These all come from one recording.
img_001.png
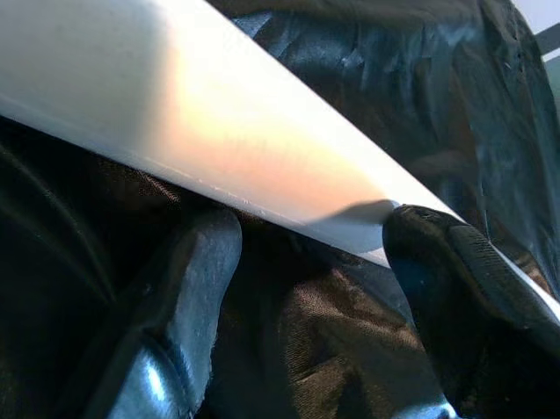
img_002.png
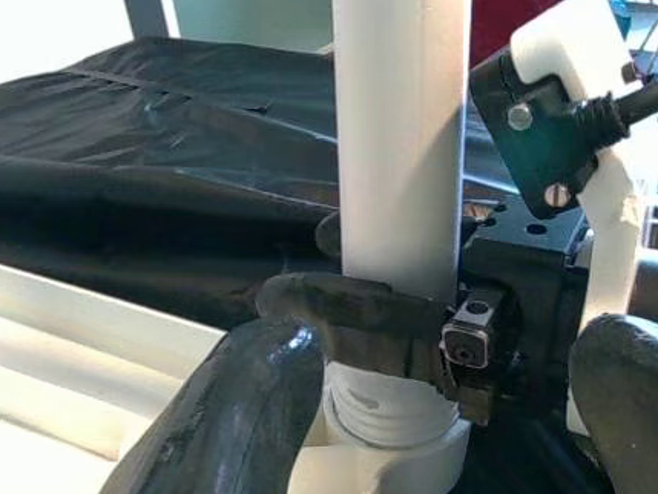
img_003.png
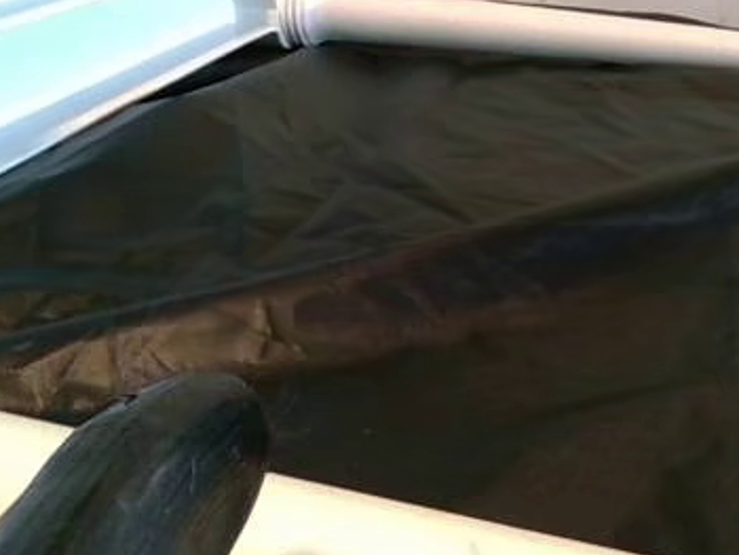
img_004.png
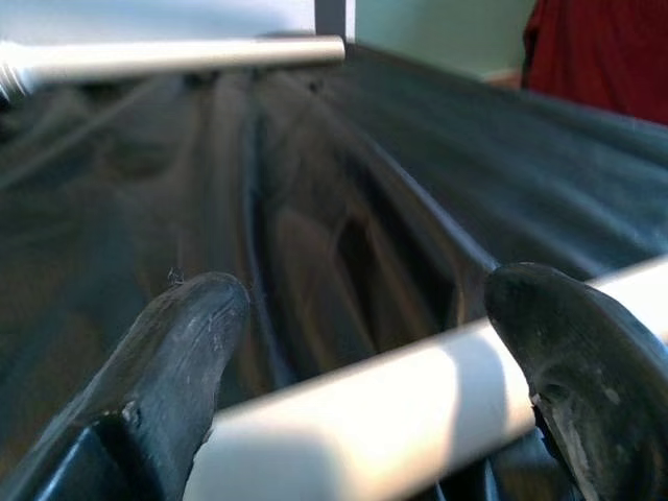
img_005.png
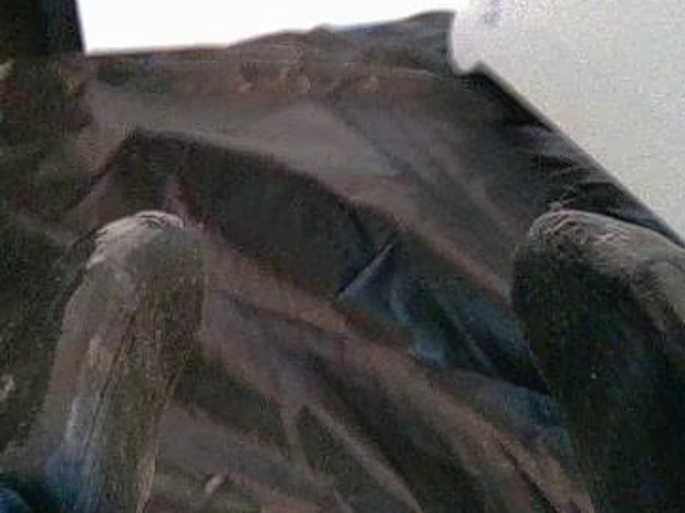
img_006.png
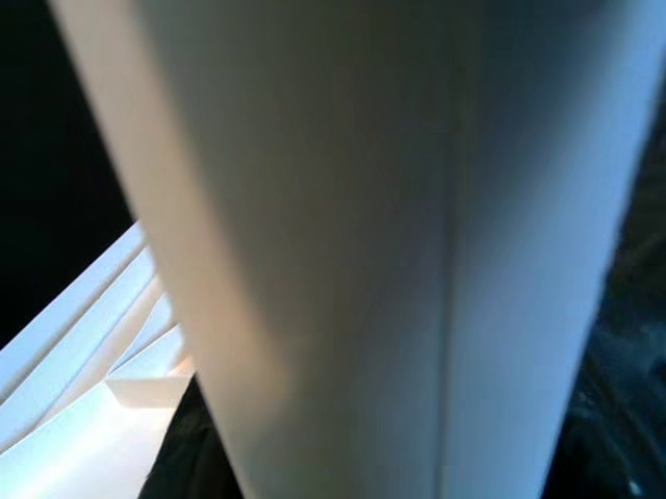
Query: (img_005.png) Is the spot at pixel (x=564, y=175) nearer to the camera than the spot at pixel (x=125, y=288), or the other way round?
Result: The spot at pixel (x=125, y=288) is closer to the camera.
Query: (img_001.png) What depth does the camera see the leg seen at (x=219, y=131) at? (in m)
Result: 0.069 m from the camera.
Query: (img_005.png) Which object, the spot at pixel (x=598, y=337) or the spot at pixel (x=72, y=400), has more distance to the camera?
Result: The spot at pixel (x=598, y=337) lies farther out.
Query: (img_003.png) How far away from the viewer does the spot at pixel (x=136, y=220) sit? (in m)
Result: 0.328 m from the camera.
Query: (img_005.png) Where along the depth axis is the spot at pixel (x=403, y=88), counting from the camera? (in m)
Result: Close to 0.572 m.
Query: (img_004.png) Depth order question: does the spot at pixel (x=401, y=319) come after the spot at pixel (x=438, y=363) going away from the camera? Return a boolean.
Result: true
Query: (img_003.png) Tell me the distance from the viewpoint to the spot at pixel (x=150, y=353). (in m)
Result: It's roughly 0.253 m from the lens.
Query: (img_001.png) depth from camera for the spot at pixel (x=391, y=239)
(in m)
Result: Looks like 0.092 m.
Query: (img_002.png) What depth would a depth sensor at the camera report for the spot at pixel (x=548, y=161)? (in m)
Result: 0.150 m or so.
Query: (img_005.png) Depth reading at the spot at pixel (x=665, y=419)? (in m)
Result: Around 0.072 m.
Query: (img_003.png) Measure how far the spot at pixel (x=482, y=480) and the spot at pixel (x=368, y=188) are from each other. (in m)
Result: Close to 0.189 m.
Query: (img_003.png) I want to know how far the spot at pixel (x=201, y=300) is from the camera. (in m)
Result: Looks like 0.274 m.
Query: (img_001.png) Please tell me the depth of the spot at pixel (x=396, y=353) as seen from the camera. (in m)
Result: Roughly 0.130 m from the viewpoint.
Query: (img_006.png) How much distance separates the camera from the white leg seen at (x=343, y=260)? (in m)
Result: The depth is 0.057 m.
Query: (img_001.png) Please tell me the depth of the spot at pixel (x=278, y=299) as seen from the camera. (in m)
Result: It's 0.113 m away.
